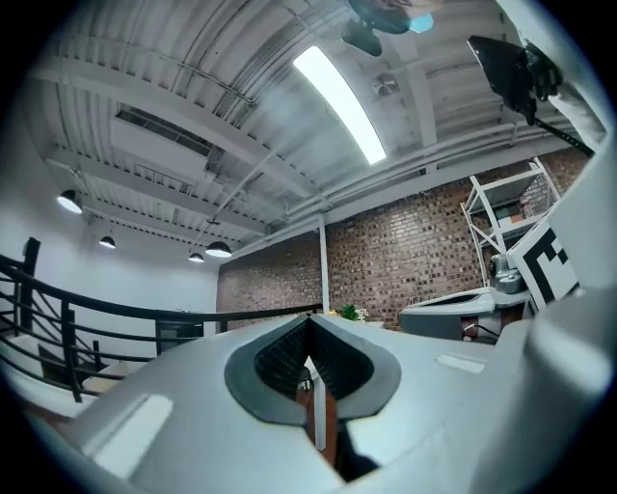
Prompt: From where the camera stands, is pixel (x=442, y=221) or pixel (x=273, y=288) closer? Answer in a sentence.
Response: Pixel (x=442, y=221) is closest.

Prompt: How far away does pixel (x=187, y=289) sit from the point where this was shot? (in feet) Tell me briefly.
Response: 13.8 ft from the camera.

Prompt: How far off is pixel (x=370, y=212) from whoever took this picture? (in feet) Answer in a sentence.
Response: I'd say 7.1 ft.

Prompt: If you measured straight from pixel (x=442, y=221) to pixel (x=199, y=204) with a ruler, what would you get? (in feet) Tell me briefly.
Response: Roughly 13.5 ft.

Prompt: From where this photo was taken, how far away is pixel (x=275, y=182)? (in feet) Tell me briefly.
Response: Somewhere near 7.8 ft.

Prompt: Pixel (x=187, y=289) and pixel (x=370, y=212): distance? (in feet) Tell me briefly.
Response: Around 20.0 ft.

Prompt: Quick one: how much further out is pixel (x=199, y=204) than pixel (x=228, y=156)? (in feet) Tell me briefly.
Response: Just about 2.5 ft.

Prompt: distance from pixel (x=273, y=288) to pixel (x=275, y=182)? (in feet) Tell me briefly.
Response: Just about 7.4 ft.

